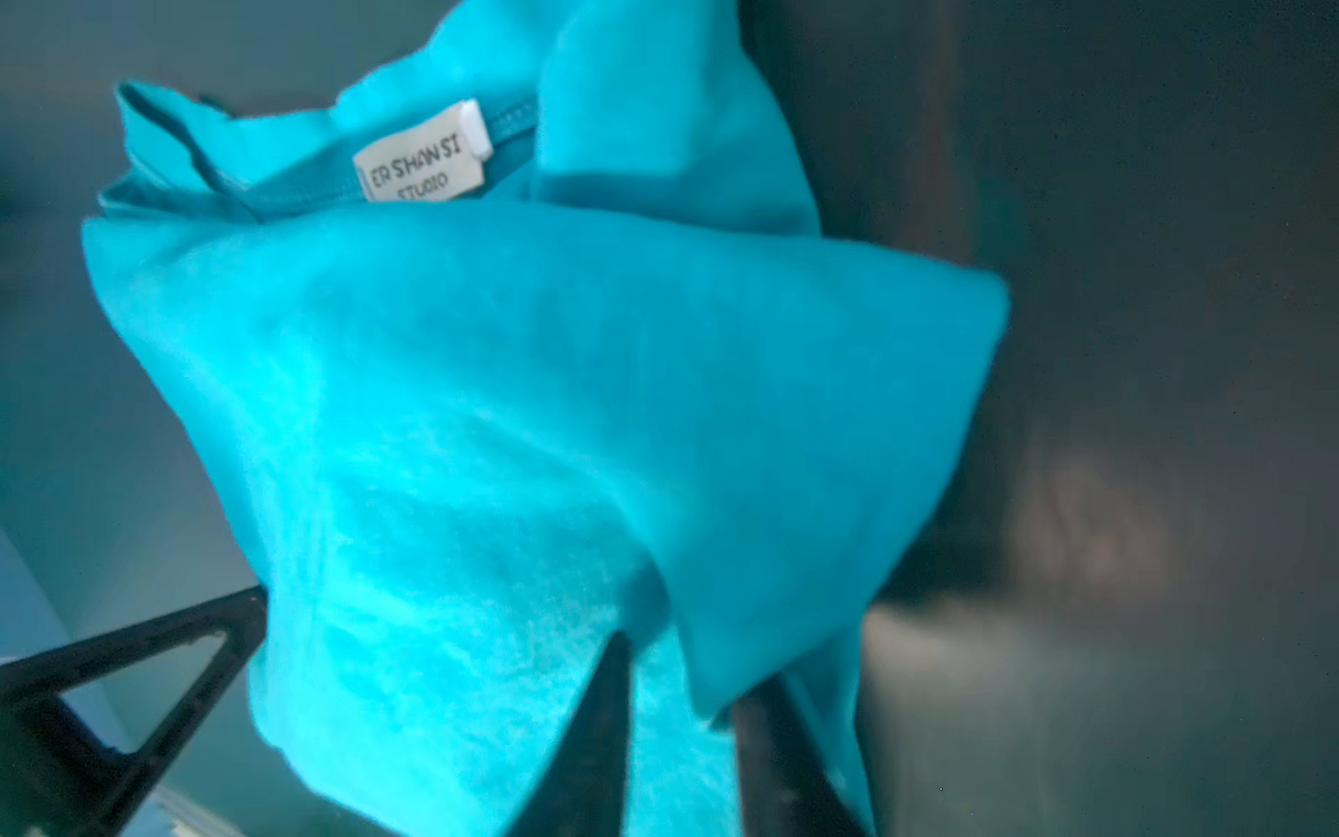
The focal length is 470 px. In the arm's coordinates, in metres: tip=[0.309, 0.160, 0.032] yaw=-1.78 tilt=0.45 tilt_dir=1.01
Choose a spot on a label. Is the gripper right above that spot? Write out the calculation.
Label: at (425, 164)
Where the gripper would land: (677, 639)
Gap right in the image ≈ -0.065 m
Gap up in the image ≈ 0.090 m
Image right, in the arm's axes = (cos(yaw), sin(yaw)) = (cos(-1.78), sin(-1.78)) = (-0.208, -0.978)
Image up, in the arm's axes = (-sin(yaw), cos(yaw)) = (0.978, -0.208)
Move = gap right × image right + gap up × image up = -0.065 × (-0.208, -0.978) + 0.090 × (0.978, -0.208) = (0.102, 0.045) m
New position = tip + move = (0.309, 0.160) + (0.102, 0.045) = (0.411, 0.205) m
Distance to move = √(0.102² + 0.045²) = 0.111 m
Lined up (within 0.02 m)? 0.111 ≥ 0.02, so no
